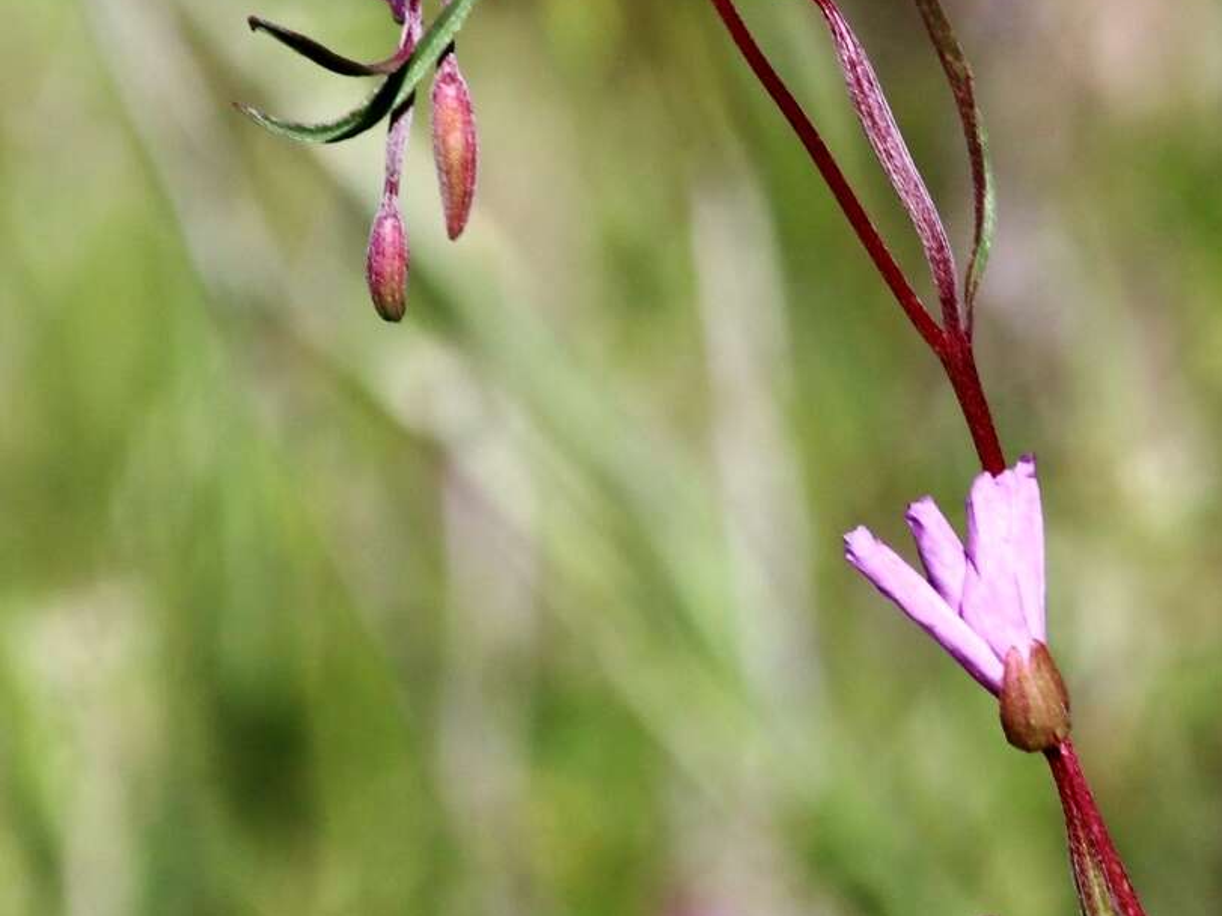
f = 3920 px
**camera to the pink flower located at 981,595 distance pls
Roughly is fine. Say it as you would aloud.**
Twenty-one centimetres.

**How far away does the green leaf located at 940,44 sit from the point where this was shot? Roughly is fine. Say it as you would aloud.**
Twenty-one centimetres.

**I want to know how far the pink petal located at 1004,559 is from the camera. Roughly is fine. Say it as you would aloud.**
Twenty-one centimetres.

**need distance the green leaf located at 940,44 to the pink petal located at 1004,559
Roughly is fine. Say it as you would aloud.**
Three centimetres.

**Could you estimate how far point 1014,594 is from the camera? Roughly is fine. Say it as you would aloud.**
Twenty-one centimetres.

